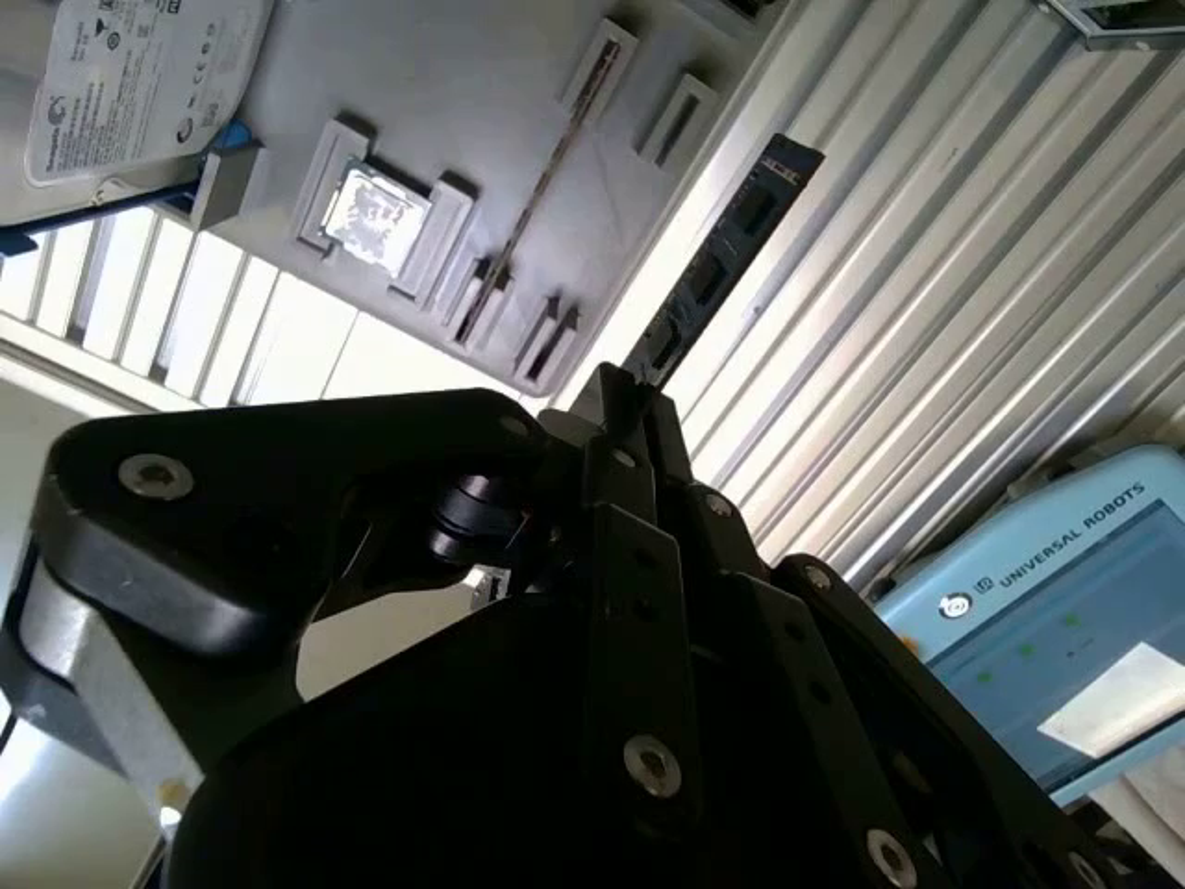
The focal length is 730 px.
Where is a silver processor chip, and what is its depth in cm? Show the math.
Location: (376, 213)
Edges: (333, 197), (415, 240)
Apparent size = sqrt((415 - 333)**2 + (240 - 197)**2) = 93 px
Actual size ~ 3.7 cm
Depth = focal length * actual size / apparent size = 730 * 3.7 / 93 = 29.0 cm
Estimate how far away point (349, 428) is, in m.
0.092
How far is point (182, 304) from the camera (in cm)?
34.3
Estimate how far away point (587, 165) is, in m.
0.308
